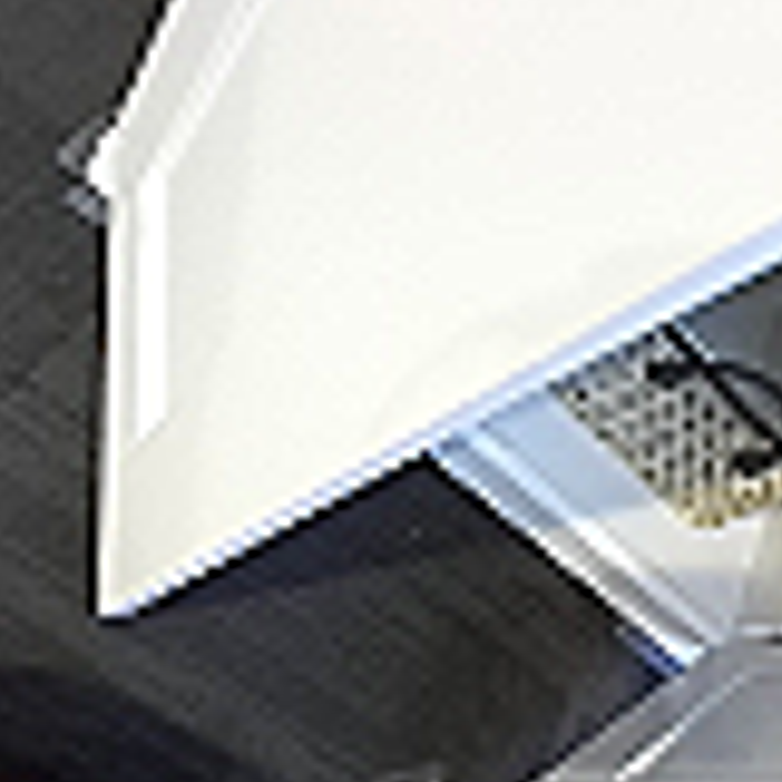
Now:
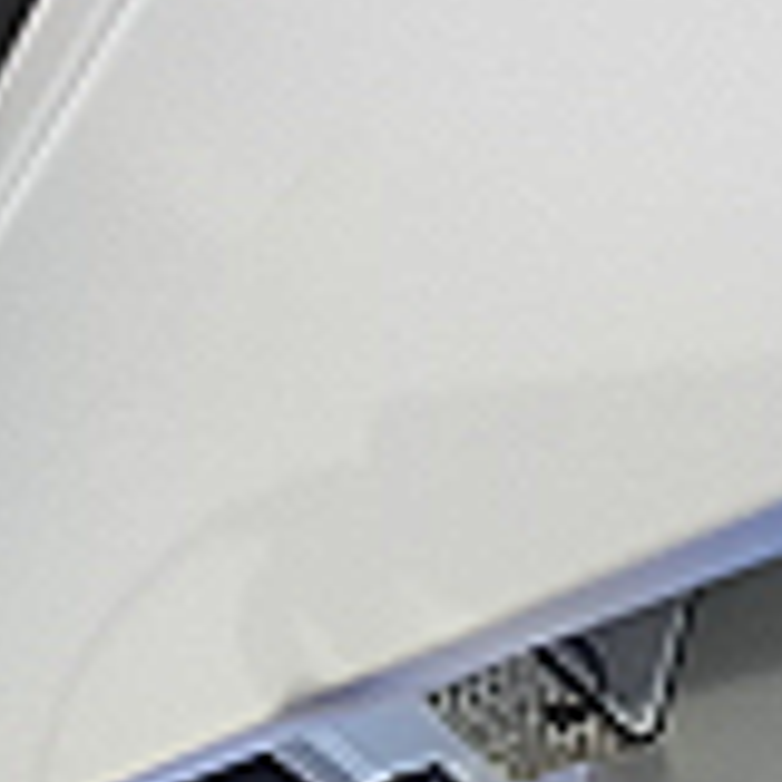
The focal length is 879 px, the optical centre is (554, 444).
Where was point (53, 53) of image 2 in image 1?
out of view
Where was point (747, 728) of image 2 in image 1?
out of view
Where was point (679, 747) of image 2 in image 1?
out of view
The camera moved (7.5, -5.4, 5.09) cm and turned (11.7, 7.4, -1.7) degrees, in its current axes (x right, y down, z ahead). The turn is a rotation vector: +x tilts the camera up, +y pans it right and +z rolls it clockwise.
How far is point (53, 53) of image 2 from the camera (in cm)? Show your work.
Match in image 1: out of view, so can't triangulate
Depth by eye: about 44.8 cm
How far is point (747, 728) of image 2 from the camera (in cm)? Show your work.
Match in image 1: out of view, so can't triangulate
Depth by eye: about 87.2 cm
